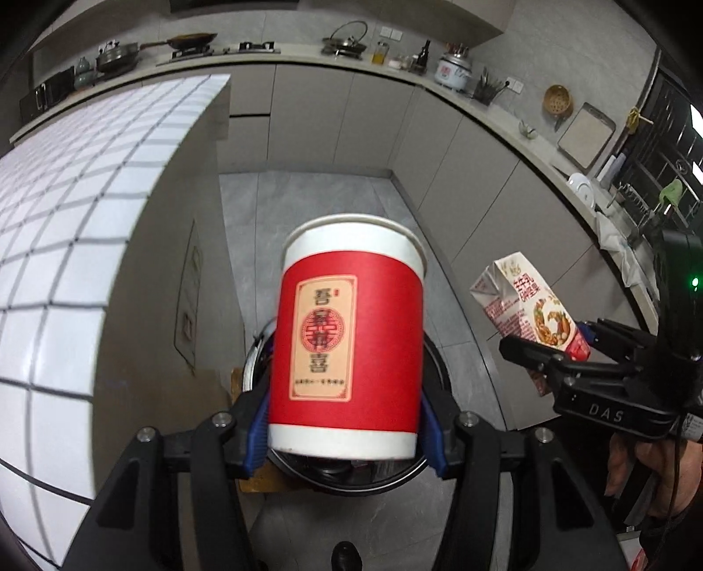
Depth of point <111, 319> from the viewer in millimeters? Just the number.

84

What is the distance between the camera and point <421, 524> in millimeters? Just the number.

705

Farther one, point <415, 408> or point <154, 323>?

point <154, 323>

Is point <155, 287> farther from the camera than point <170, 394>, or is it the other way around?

point <170, 394>

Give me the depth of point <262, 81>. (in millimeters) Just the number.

1046

